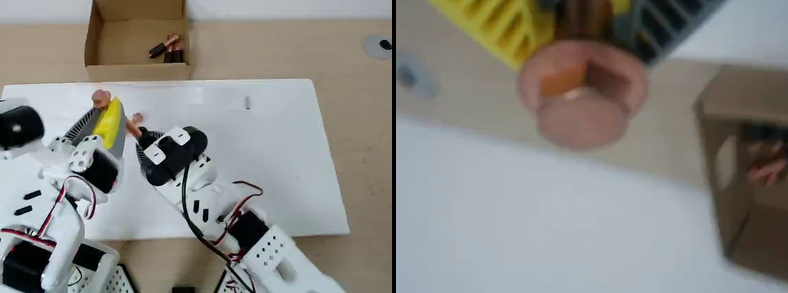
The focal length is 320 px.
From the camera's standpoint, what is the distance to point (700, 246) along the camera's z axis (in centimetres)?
39.0

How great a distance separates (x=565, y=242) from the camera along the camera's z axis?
445 mm

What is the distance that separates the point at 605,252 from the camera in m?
0.438

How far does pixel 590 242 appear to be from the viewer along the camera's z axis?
0.443 meters

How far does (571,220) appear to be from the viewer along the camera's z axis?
1.468 feet

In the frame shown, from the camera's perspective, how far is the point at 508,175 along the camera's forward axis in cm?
46.8
